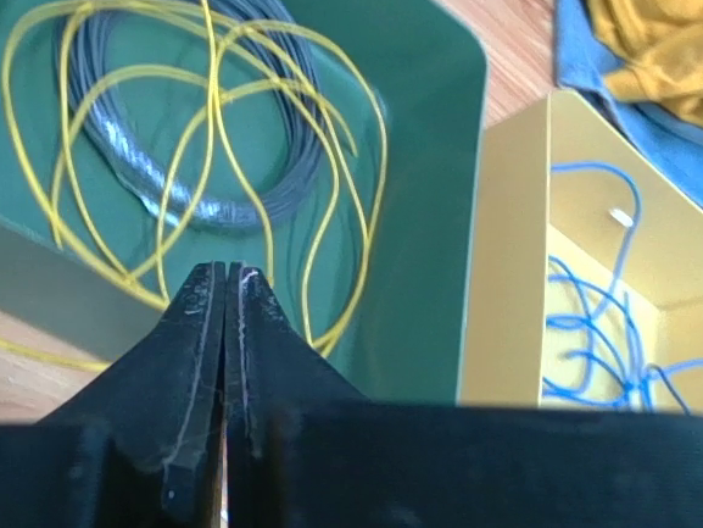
Which one's nearer, the spot at pixel (696, 360) or the spot at pixel (458, 153)? Answer: The spot at pixel (458, 153).
Range to the spot at pixel (7, 139)? Answer: 0.242 metres.
what is distance of the spot at pixel (91, 251) to the camera Answer: 0.251 metres.
Give the range difference of the spot at pixel (509, 348) relative to the spot at pixel (171, 190). Answer: 0.045 metres.
Guess how far the spot at pixel (400, 16) is from the lens. Answer: 0.338 metres.
